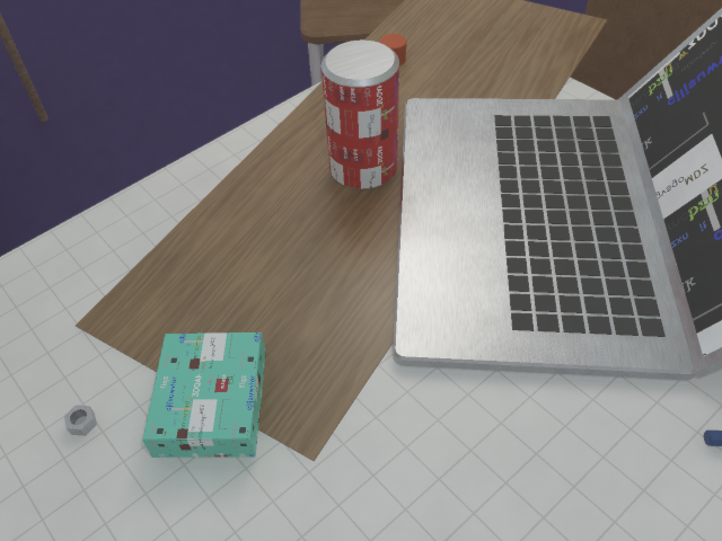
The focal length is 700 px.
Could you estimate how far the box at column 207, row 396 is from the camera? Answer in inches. Close to 19.2 inches.
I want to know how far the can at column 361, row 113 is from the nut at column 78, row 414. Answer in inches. My estimate is 12.9 inches.
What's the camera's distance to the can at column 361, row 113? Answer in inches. Maybe 23.1 inches.
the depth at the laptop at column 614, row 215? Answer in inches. Roughly 24.0 inches.
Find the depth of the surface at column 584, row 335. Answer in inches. 20.9 inches, roughly.
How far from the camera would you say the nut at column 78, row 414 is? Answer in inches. Maybe 20.0 inches.
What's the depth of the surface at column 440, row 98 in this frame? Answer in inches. Roughly 28.6 inches from the viewpoint.
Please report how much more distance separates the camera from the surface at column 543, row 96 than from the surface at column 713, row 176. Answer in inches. The surface at column 543, row 96 is farther by 7.0 inches.
